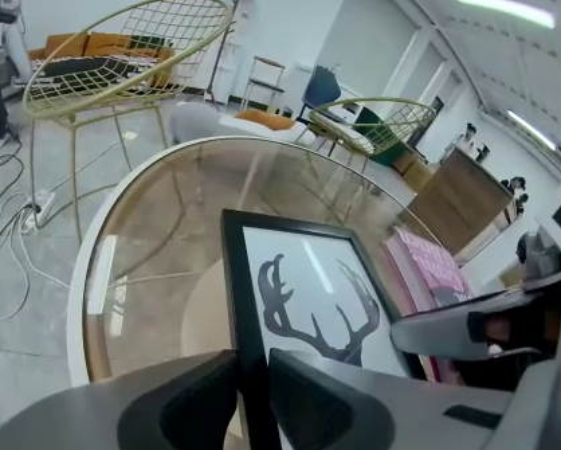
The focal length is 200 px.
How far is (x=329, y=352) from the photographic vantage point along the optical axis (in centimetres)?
10.7

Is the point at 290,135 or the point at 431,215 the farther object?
the point at 431,215

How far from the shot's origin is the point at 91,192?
641 mm

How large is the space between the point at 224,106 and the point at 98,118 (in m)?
2.37

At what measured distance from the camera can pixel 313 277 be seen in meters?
0.13

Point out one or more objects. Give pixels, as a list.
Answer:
- round glass tabletop (90, 300)

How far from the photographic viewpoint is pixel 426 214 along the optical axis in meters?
1.27

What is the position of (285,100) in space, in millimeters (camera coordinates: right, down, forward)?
(104, -1809, 2773)

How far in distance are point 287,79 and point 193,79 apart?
1.25 meters

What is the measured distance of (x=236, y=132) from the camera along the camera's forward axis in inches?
34.02

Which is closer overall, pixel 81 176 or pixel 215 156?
pixel 215 156

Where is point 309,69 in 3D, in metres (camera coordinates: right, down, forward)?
(0.442, -2.129, 2.494)

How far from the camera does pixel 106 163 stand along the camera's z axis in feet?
2.62

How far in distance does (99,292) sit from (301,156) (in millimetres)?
399

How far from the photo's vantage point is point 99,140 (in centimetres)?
91.5

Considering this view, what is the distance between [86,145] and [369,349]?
4.830 feet

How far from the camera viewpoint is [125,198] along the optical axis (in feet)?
0.50

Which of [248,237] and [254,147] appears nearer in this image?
[248,237]
